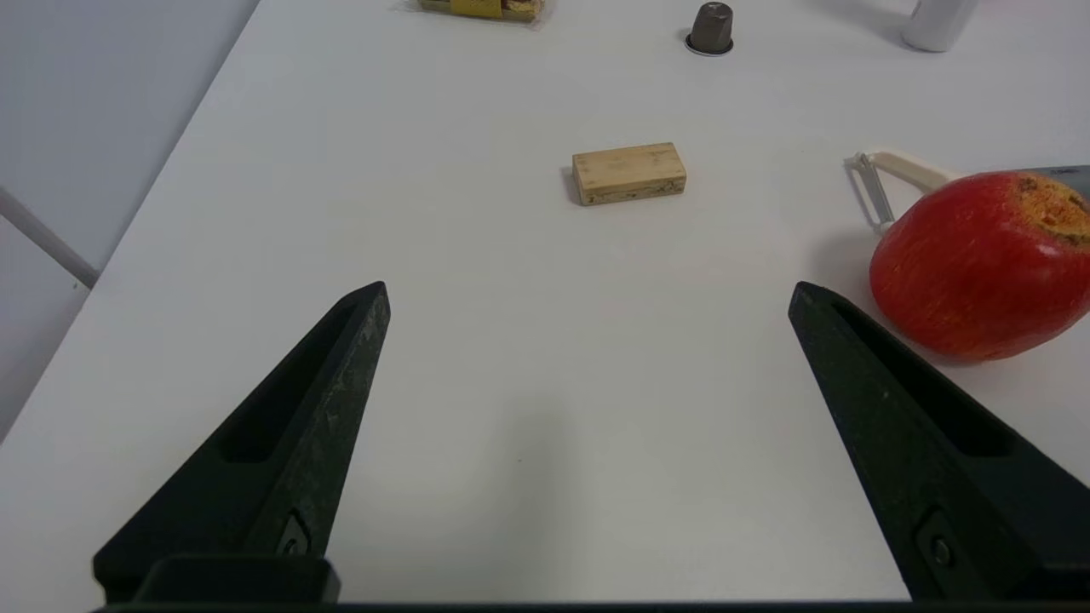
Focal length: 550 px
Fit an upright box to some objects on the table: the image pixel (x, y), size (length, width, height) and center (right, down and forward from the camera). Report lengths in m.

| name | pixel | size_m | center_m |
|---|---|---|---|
| wooden block | [633, 173] | [0.060, 0.029, 0.016] | [0.046, -0.072, 0.314] |

